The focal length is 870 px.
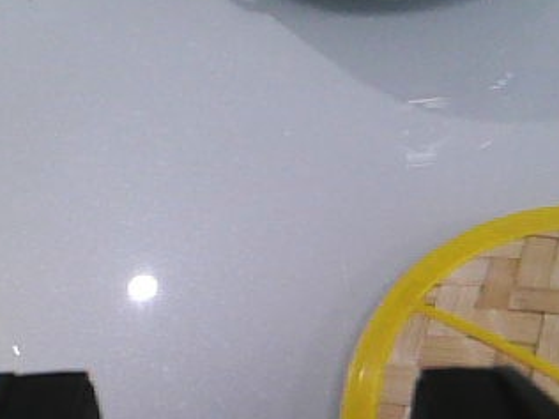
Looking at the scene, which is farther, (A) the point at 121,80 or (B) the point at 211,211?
(A) the point at 121,80

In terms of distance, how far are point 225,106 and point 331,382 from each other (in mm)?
174

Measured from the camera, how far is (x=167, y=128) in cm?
48.4

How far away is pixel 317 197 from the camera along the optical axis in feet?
1.474

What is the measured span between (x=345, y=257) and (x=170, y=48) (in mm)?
179

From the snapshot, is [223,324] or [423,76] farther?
[423,76]

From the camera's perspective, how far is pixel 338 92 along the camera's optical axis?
48.8 cm

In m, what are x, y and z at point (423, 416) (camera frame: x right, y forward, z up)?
(0.016, 0.101, -0.024)

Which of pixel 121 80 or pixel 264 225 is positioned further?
pixel 121 80

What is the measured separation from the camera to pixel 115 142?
0.481 m

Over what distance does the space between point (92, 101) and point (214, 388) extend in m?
0.194

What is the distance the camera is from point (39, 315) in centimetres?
42.3

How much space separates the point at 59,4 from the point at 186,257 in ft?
0.701

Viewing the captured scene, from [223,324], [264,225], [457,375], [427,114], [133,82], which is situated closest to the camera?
[457,375]

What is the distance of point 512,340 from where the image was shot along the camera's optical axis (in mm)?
364

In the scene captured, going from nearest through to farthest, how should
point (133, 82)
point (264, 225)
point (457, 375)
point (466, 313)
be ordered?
point (457, 375) → point (466, 313) → point (264, 225) → point (133, 82)

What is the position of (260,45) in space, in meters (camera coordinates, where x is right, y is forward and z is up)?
(-0.011, 0.513, 0.097)

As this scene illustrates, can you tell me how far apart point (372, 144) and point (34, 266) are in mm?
187

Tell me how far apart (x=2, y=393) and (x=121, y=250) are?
34.6cm

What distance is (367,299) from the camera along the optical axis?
1.360 feet

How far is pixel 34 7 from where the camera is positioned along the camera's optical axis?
1.804ft

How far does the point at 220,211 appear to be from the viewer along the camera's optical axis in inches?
17.69

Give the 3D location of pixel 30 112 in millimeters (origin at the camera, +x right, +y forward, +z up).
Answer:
(-144, 499, 57)
